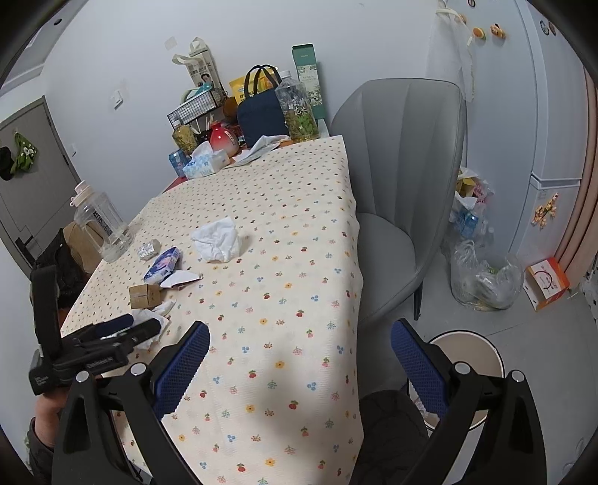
* **the plastic bag near (482, 276) depth (from camera):** 708 mm
* **the white trash bin near (467, 347) or the grey chair near (400, 186) in front:** the white trash bin
* **camera-nearest of point (163, 109) and point (344, 110):** point (344, 110)
* **point (206, 70) distance from viewpoint:** 701 mm
